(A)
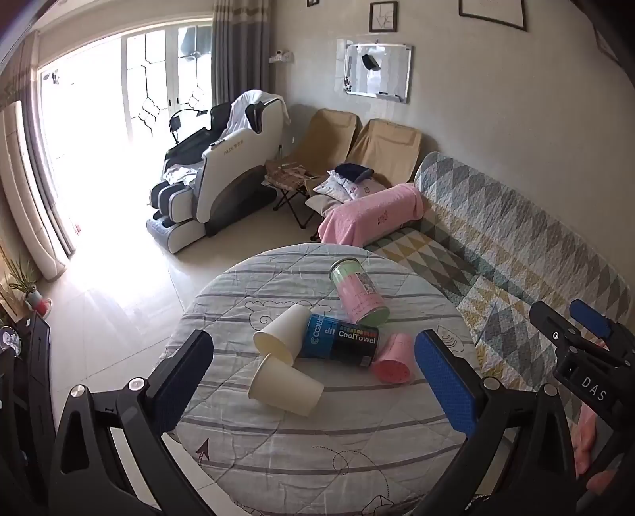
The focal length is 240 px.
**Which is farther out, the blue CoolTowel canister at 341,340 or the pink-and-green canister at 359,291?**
pink-and-green canister

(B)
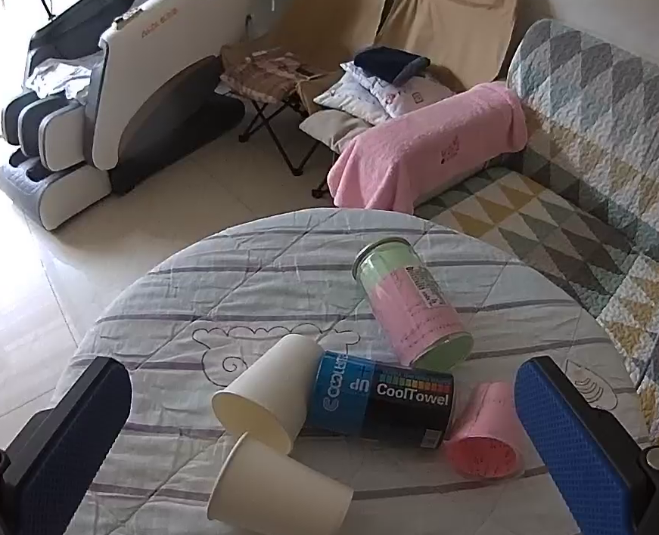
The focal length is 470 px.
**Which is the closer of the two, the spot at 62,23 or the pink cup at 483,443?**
pink cup at 483,443

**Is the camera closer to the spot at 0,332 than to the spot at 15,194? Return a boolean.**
True

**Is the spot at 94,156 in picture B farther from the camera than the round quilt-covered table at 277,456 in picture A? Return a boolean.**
True

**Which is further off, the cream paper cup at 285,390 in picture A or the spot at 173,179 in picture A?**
spot at 173,179 in picture A

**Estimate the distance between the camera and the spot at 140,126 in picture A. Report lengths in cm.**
176.3

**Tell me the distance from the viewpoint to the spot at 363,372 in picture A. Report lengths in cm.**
35.2

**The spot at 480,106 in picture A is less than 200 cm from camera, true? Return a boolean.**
True

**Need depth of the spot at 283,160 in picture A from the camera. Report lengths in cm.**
200.9

